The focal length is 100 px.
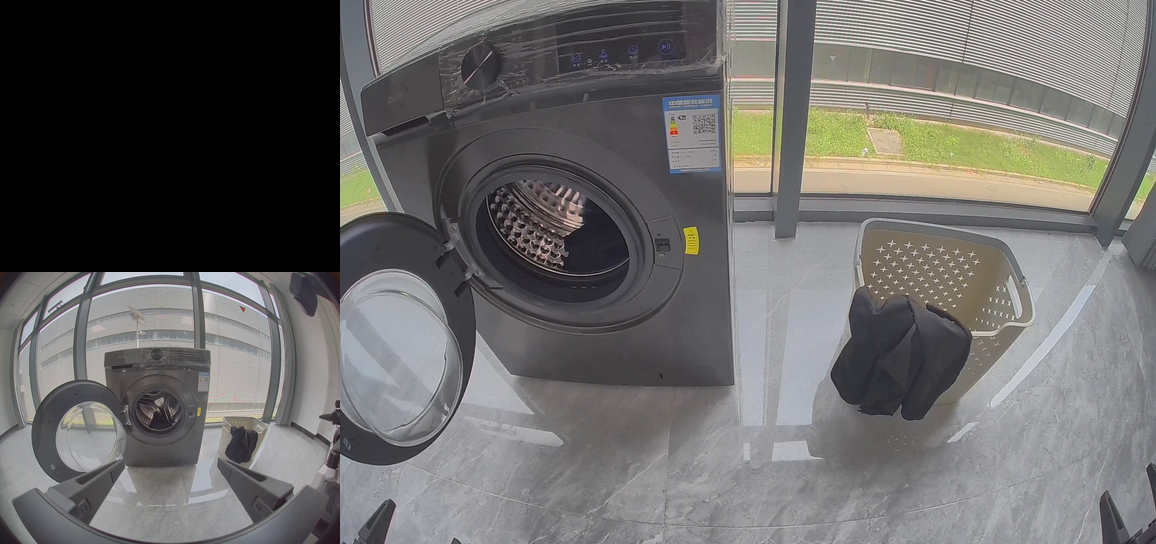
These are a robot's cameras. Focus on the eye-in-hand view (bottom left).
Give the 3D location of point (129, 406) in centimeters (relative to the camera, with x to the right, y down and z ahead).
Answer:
(-23.1, -1.0, 54.4)

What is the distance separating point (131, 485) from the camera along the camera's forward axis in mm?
549

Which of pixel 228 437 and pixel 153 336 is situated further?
pixel 153 336

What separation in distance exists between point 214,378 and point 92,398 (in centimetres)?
126.4

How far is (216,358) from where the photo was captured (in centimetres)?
108.4

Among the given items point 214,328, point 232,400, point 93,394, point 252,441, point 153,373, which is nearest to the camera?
point 93,394

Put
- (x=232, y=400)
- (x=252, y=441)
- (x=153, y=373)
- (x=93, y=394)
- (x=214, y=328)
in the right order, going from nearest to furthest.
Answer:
(x=93, y=394) → (x=153, y=373) → (x=252, y=441) → (x=214, y=328) → (x=232, y=400)

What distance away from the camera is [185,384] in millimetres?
523

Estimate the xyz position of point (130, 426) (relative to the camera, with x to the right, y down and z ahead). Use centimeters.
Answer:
(-24.3, 11.3, 58.1)

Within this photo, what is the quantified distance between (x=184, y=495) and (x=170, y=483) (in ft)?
0.448

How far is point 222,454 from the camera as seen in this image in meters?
0.773

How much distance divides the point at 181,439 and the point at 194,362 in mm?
468

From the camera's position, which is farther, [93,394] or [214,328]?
[214,328]

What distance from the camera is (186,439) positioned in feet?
2.080

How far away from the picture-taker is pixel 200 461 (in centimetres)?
76.6

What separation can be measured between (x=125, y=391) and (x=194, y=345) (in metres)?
0.973

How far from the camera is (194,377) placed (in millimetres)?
513

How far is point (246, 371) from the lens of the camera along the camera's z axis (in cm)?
116.7

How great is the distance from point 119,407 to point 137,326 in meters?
1.052

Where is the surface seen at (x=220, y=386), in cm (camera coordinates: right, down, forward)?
(66.2, -28.7, 121.2)

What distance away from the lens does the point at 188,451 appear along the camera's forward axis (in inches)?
26.37

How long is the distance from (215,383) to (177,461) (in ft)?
3.392
